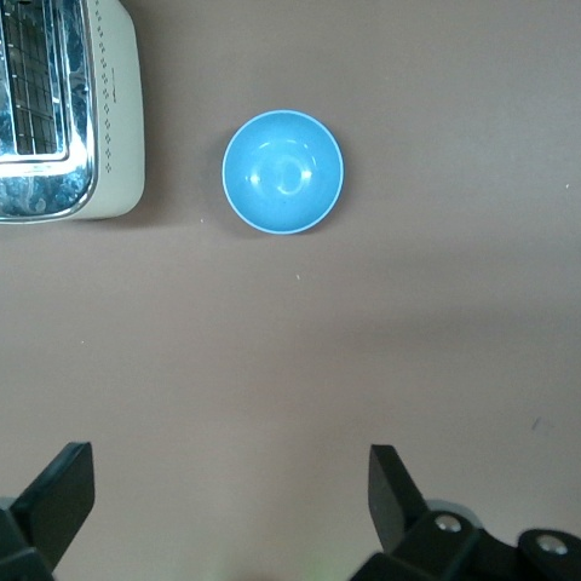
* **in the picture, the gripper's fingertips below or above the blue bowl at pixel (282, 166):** below
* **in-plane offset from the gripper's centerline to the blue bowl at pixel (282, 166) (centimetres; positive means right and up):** 4, 18
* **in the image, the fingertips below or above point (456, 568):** above
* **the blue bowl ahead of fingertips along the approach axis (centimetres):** 41
